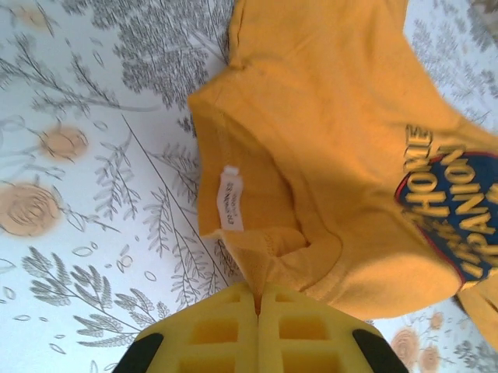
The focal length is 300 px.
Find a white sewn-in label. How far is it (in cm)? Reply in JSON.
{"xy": [230, 186], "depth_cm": 19.4}
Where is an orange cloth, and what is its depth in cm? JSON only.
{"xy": [369, 200], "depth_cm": 24.5}
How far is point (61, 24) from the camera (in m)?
0.17
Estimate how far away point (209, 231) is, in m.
0.19
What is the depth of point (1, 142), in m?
0.15
